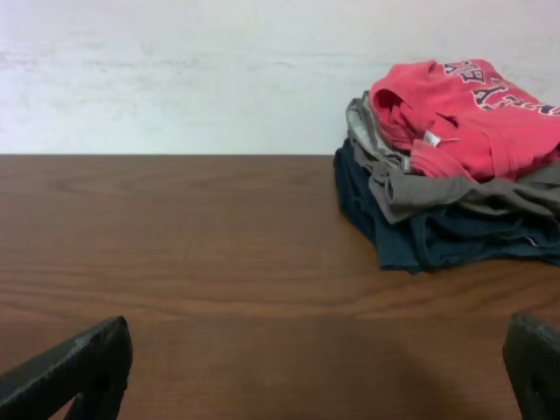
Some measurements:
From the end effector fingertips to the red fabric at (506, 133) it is 31.8 centimetres.
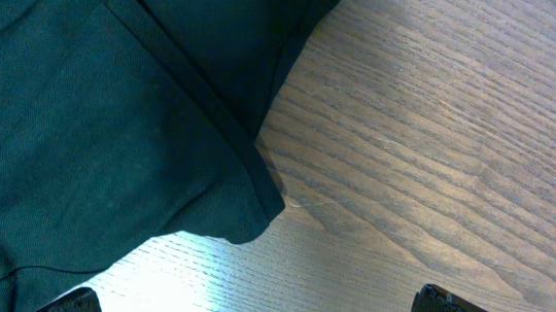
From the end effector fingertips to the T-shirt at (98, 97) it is 14.4 centimetres.
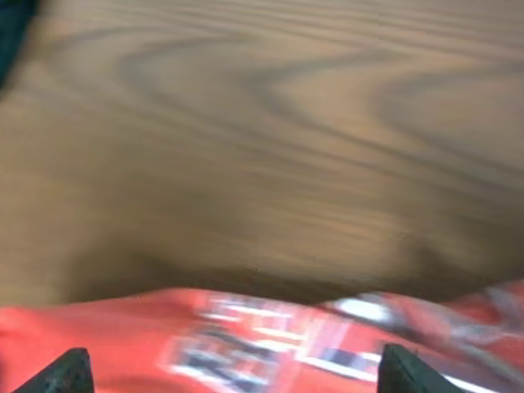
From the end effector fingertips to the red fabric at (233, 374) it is 13.5 centimetres.
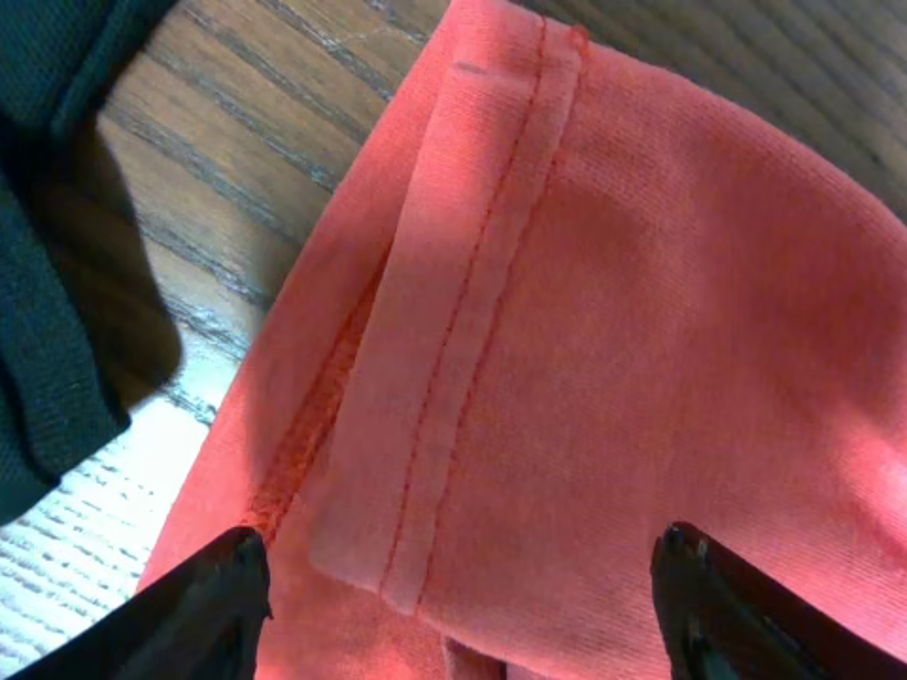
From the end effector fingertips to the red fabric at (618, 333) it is 4.5 centimetres.
